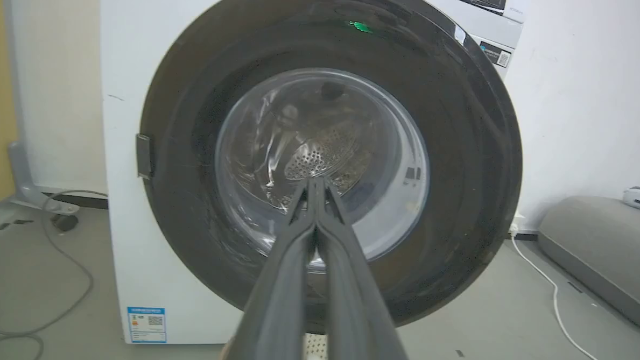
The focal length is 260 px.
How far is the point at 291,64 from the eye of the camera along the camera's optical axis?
0.35 meters

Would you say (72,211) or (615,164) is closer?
(72,211)

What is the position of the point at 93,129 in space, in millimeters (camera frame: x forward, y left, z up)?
(835, 742, 165)

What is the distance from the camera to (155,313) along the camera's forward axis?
1.702 ft

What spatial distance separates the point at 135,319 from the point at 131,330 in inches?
1.30

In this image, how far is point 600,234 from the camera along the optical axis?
1043 millimetres

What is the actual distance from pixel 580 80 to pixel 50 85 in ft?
6.19

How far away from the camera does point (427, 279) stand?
379mm

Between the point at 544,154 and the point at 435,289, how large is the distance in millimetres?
1157

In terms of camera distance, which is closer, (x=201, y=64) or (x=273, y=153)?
(x=201, y=64)

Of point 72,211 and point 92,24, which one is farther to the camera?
point 72,211

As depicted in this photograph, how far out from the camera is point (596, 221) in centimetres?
106.4

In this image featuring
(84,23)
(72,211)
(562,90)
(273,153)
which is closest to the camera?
(273,153)

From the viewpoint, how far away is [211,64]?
12.87 inches

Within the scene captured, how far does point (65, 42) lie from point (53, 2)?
10.5 cm

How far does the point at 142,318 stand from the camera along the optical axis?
0.52 m

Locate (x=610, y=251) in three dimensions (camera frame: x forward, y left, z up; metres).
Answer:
(1.001, -1.176, -0.291)

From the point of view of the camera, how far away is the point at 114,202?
16.02 inches

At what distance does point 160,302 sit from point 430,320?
734 mm

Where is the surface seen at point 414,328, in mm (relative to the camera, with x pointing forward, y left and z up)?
(765, -271, -429)

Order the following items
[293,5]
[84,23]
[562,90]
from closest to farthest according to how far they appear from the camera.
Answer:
[293,5] → [84,23] → [562,90]

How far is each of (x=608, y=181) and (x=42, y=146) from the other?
2.45 m

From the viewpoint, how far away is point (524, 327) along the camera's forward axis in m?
0.84
